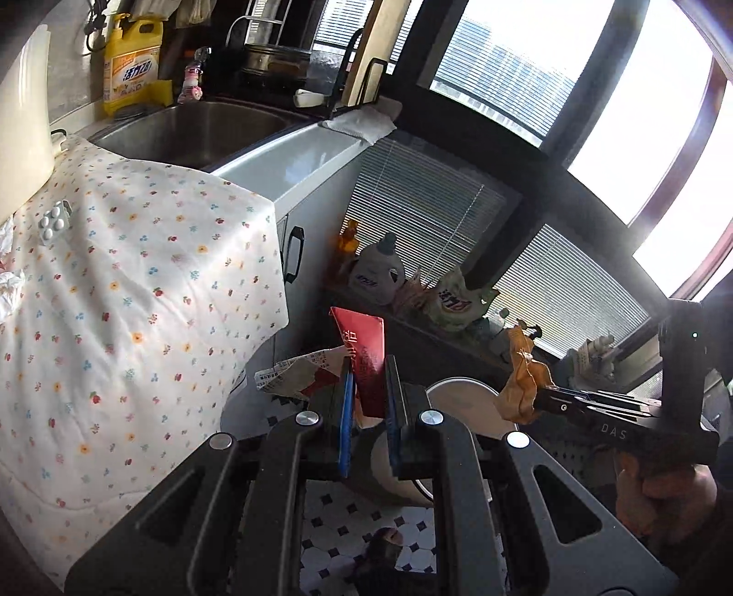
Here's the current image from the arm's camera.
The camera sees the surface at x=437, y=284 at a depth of 87.7 cm.
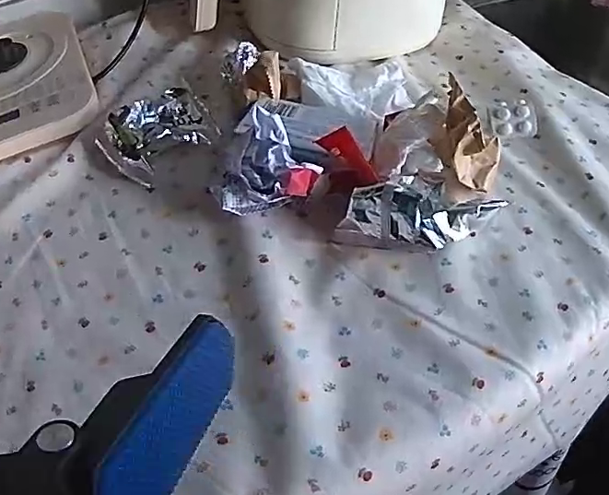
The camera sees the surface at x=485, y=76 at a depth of 53.0 cm.
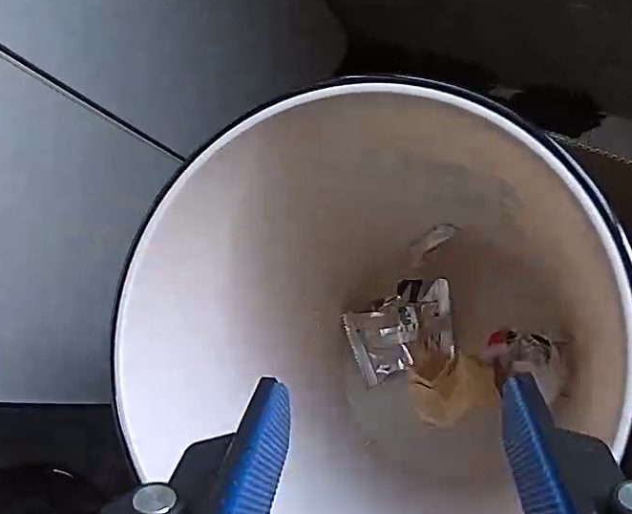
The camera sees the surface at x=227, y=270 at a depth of 33.5 cm.
